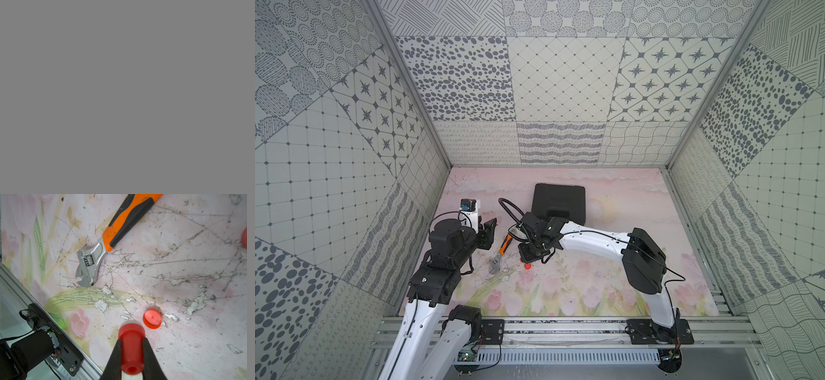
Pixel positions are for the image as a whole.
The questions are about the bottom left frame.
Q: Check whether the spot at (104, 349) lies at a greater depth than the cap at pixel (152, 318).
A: yes
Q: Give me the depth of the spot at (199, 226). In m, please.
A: about 0.103 m
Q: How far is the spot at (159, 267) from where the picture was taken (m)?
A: about 0.131 m
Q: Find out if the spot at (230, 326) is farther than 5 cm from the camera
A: yes
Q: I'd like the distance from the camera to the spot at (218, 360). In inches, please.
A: about 4.8 in
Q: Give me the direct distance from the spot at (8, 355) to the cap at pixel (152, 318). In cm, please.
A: about 27.3 cm
